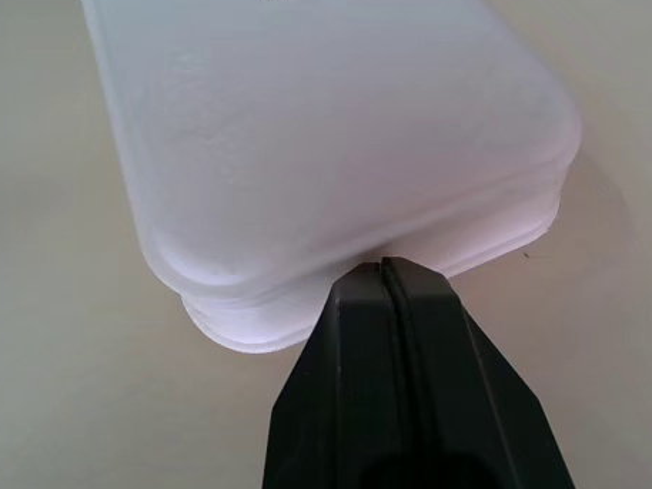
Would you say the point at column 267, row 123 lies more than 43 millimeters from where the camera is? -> yes
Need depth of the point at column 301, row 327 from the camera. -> Around 101 millimeters.
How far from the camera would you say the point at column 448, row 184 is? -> That's 92 millimeters.
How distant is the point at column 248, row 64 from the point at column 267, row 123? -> My estimate is 16 millimeters.
